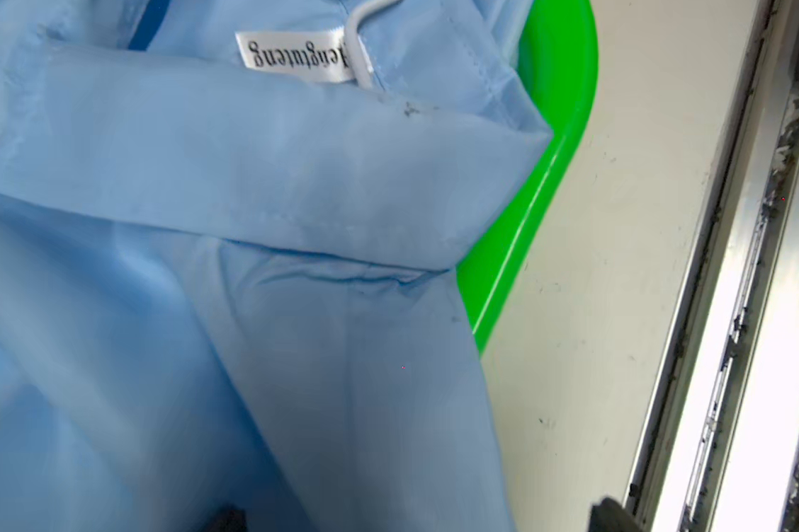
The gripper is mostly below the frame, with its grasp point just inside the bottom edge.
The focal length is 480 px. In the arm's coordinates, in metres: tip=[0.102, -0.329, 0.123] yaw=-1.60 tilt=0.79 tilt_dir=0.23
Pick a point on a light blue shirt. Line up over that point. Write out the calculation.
Light blue shirt: pixel (96, 305)
Where the gripper would land: (478, 460)
Gap right in the image ≈ -0.063 m
Gap up in the image ≈ 0.041 m
Image right, in the arm's axes = (cos(yaw), sin(yaw)) = (cos(-1.60), sin(-1.60)) = (-0.029, -1.000)
Image up, in the arm's axes = (-sin(yaw), cos(yaw)) = (1.000, -0.029)
Move = gap right × image right + gap up × image up = -0.063 × (-0.029, -1.000) + 0.041 × (1.000, -0.029) = (0.043, 0.062) m
Target = tip + move = (0.102, -0.329) + (0.043, 0.062) = (0.145, -0.267) m
Distance to move = √(0.043² + 0.062²) = 0.075 m
Lined up before moving (within 0.02 m)? 0.075 ≥ 0.02, so no
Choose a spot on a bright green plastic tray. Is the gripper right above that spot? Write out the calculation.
Bright green plastic tray: pixel (559, 48)
Where the gripper would land: (478, 460)
Gap right in the image ≈ 0.041 m
Gap up in the image ≈ 0.114 m
Image right, in the arm's axes = (cos(yaw), sin(yaw)) = (cos(-1.60), sin(-1.60)) = (-0.029, -1.000)
Image up, in the arm's axes = (-sin(yaw), cos(yaw)) = (1.000, -0.029)
Move = gap right × image right + gap up × image up = 0.041 × (-0.029, -1.000) + 0.114 × (1.000, -0.029) = (0.113, -0.044) m
Target = tip + move = (0.102, -0.329) + (0.113, -0.044) = (0.215, -0.373) m
Distance to move = √(0.113² + (-0.044)²) = 0.121 m
Lined up (within 0.02 m)? 0.121 ≥ 0.02, so no
